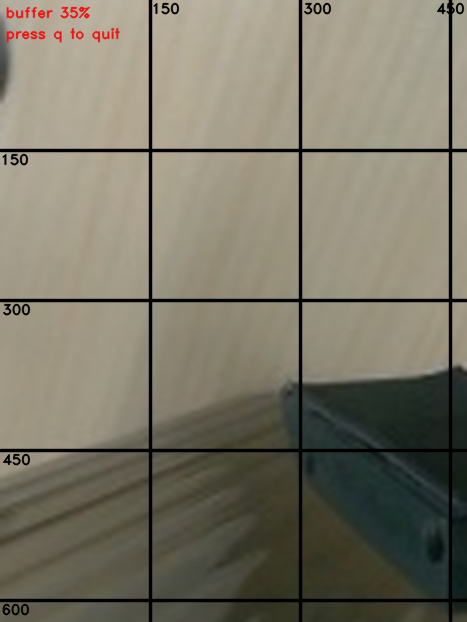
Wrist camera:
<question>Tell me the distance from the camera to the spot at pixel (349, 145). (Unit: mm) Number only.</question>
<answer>255</answer>
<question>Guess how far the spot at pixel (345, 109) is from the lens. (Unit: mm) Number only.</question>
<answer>253</answer>
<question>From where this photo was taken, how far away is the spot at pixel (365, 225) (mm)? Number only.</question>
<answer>258</answer>
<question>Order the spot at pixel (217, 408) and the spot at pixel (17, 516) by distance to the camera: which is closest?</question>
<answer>spot at pixel (17, 516)</answer>
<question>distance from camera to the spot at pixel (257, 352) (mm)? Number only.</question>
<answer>303</answer>
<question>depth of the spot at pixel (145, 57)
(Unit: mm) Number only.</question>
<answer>308</answer>
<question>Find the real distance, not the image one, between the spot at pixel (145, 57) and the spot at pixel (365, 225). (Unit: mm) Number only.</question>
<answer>110</answer>
